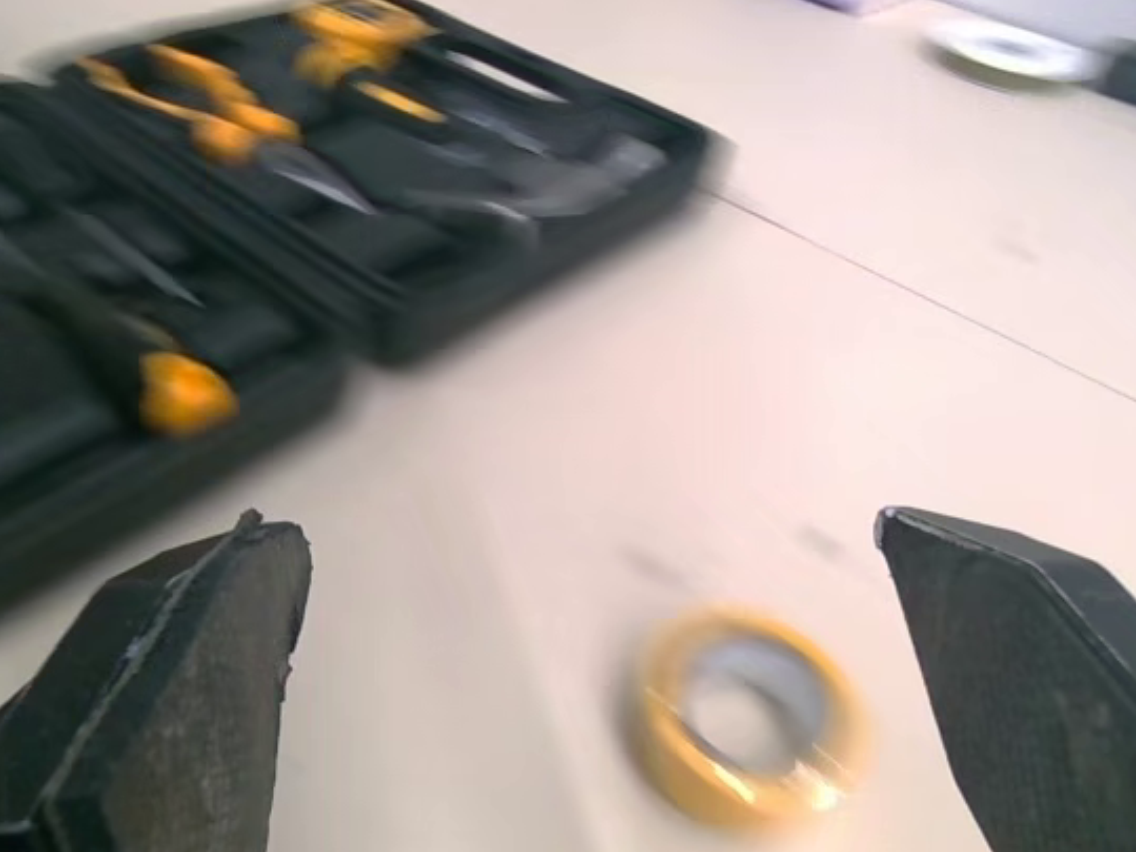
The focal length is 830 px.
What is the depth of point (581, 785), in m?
0.17
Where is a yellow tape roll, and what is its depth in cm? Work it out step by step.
Pixel: (726, 644)
Edge pixels: (751, 611), (751, 825)
Size in pixels = 825 - 611 = 214 px
Actual size ≈ 4.7 cm
Distance = focal length · actual size / size in pixels = 830 · 4.7 / 214 = 18.2 cm
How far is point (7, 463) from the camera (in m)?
0.20
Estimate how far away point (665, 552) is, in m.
0.22
